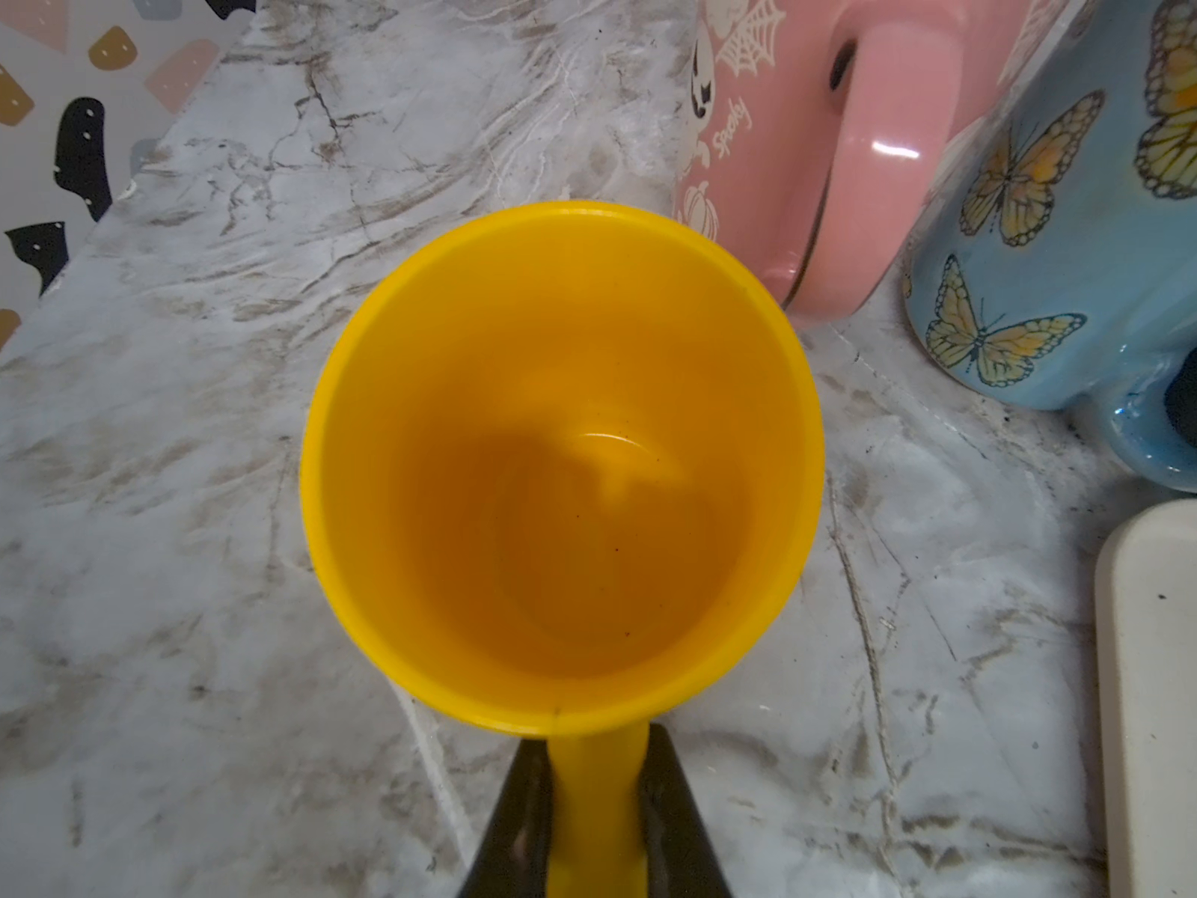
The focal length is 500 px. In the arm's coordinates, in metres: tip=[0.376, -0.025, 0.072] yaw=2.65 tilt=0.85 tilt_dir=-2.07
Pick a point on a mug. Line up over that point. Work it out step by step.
Mug: pixel (1139, 216)
Going straight down, the gripper lands at: (599, 764)
Error right in the image ≈ 0.128 m
Error up in the image ≈ 0.110 m
Image right, in the arm's axes = (cos(yaw), sin(yaw)) = (cos(2.65), sin(2.65)) = (-0.882, 0.472)
Image up, in the arm's axes = (-sin(yaw), cos(yaw)) = (-0.472, -0.882)
Move = error right * image right + error up * image up = 0.128 * (-0.882, 0.472) + 0.110 * (-0.472, -0.882) = (-0.165, -0.037) m
New position = tip + move = (0.376, -0.025) + (-0.165, -0.037) = (0.211, -0.062) m
Length of the move = sqrt((-0.165)^2 + (-0.037)^2) = 0.169 m
Lined up to begin with (within 0.02 m)? 0.169 >= 0.02, so no
